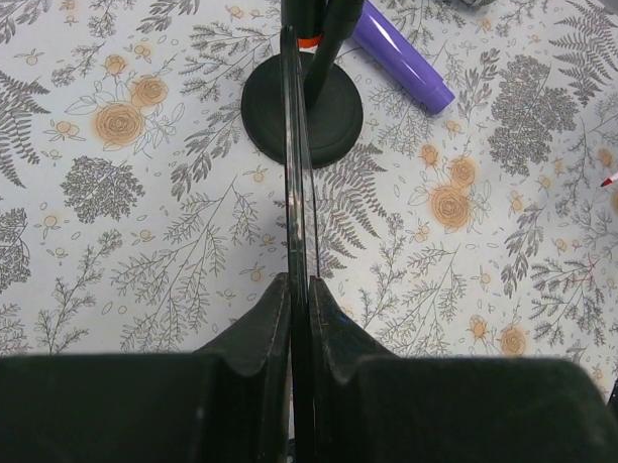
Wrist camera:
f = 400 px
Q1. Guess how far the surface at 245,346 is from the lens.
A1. 3.2 inches

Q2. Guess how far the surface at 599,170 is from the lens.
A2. 17.4 inches

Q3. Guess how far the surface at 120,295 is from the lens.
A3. 12.1 inches

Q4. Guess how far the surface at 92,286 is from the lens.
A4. 12.0 inches

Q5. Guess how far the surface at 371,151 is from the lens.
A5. 15.1 inches

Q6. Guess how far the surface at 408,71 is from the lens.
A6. 15.1 inches

